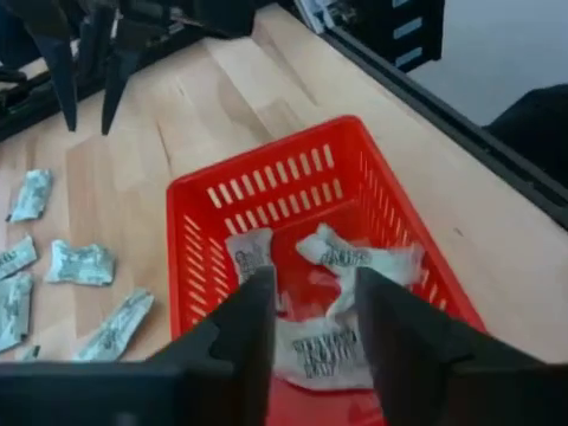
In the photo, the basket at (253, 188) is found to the left of the gripper.
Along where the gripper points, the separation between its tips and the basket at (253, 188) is 11.9 centimetres.
